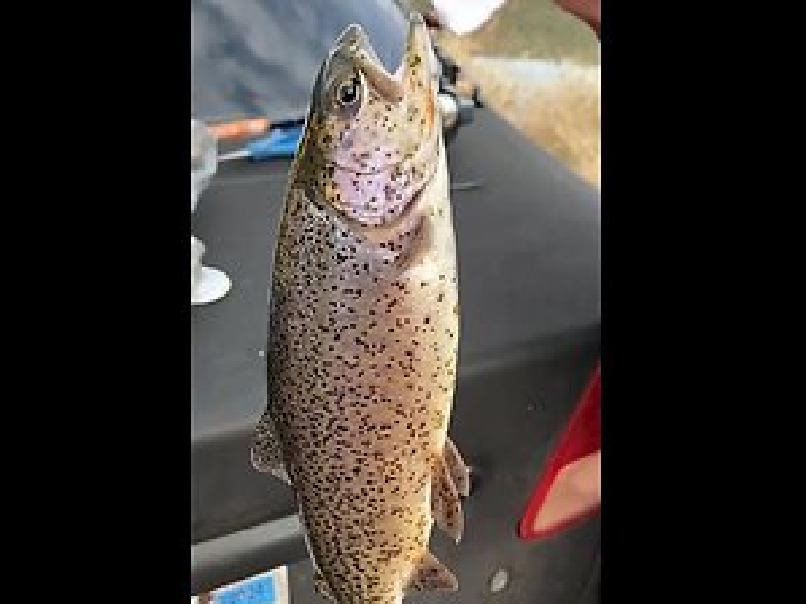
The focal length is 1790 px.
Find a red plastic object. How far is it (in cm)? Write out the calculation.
Pixel: (567, 454)
Edge pixels: (537, 540), (602, 370)
Apparent size = √((602 - 537)² + (540 - 370)²) = 182 px
Actual size ≈ 19.0 cm
Depth = focal length × actual size / apparent size = 1790 × 19.0 / 182 = 186.9 cm
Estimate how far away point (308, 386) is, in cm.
122.5
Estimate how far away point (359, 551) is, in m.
1.317
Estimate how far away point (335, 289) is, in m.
1.201
